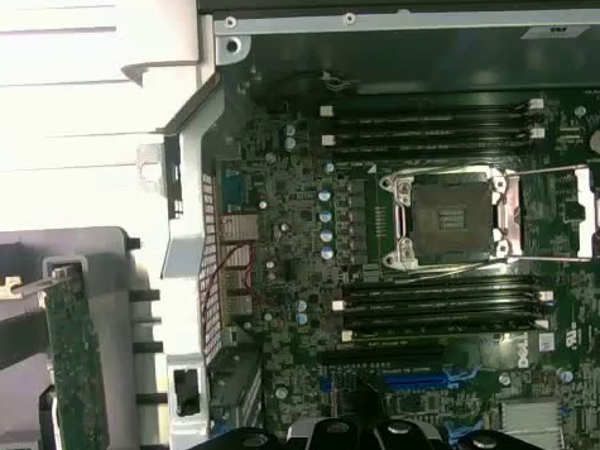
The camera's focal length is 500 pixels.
The range from the camera to the motherboard at pixel (x=312, y=219) is 14.1 inches.
Of the pair the gpu at pixel (x=75, y=389) and point (x=205, y=386), the one farther out is the gpu at pixel (x=75, y=389).
From where the picture was taken, point (x=414, y=44) is about 9.5 inches away.
Along the viewing axis, point (x=478, y=374) lies beyond point (x=207, y=416) by 5.6 inches.
Comparing how far point (x=291, y=257) and point (x=542, y=56) are from the camera, the nearer is point (x=542, y=56).
The distance from the camera to point (x=383, y=205) is 14.0 inches.
